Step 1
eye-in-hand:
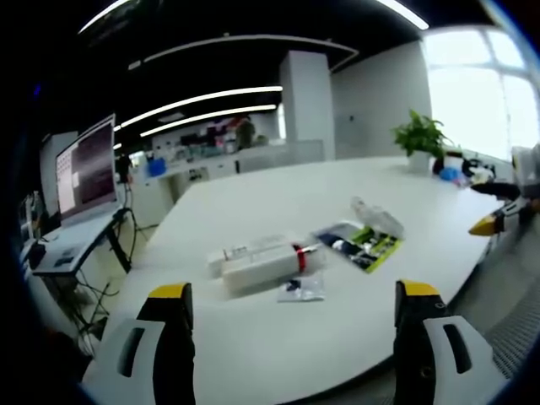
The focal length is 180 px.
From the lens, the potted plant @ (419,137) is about 73 centimetres away.
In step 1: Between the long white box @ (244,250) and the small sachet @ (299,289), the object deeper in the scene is the long white box.
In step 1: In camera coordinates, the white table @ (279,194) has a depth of 65 centimetres.
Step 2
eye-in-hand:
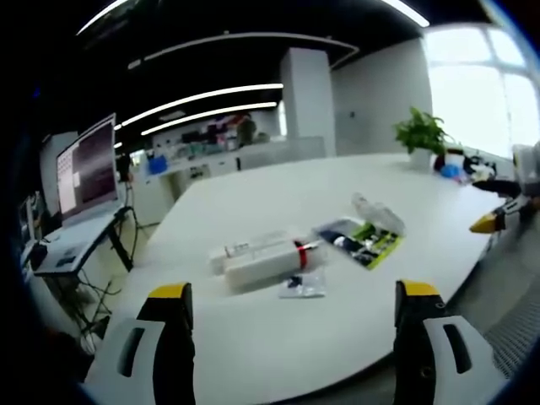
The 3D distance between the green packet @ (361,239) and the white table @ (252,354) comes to 27 centimetres.
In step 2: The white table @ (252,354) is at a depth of 15 centimetres.
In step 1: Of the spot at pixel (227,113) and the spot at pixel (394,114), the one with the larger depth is the spot at pixel (227,113).
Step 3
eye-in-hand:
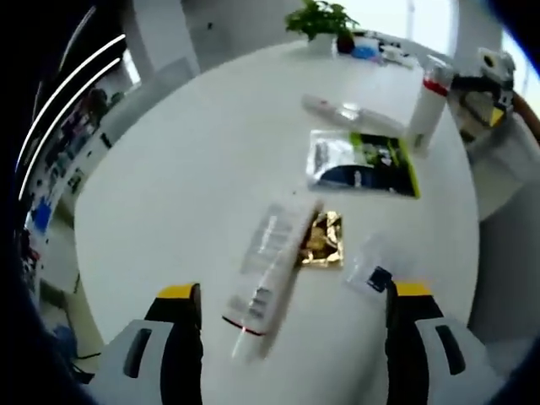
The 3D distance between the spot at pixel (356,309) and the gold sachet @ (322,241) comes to 8 centimetres.
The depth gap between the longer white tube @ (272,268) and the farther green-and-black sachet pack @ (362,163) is 8 centimetres.
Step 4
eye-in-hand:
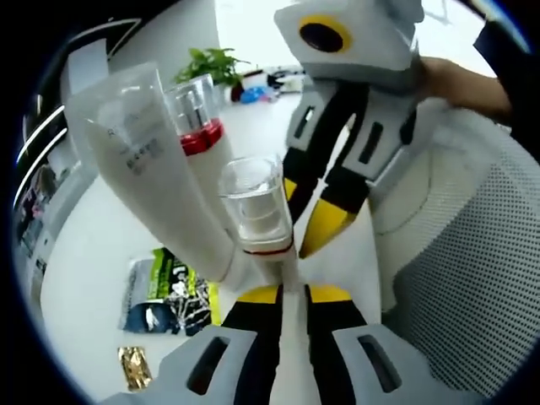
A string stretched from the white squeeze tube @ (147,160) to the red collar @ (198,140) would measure 4 centimetres.
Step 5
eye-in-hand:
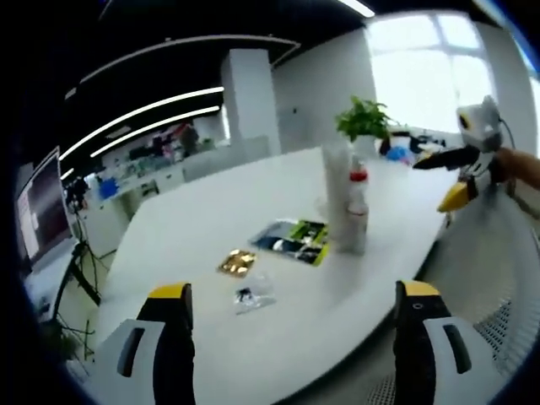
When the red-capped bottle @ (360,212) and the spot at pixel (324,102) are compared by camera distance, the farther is the spot at pixel (324,102).
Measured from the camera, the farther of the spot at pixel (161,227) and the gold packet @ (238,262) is the spot at pixel (161,227).
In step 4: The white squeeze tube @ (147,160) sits 6 centimetres from the camera.
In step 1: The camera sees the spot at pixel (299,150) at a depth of 200 centimetres.
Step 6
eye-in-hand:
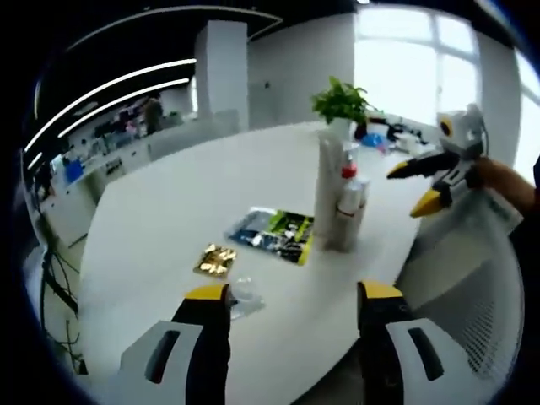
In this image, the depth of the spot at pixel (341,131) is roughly 95 centimetres.
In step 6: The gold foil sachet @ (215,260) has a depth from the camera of 28 centimetres.
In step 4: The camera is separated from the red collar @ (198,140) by 10 centimetres.
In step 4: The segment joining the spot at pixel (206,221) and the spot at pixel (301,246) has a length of 6 centimetres.
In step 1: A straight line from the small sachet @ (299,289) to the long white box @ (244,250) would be 12 centimetres long.
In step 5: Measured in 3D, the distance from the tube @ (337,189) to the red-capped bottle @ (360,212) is 5 centimetres.
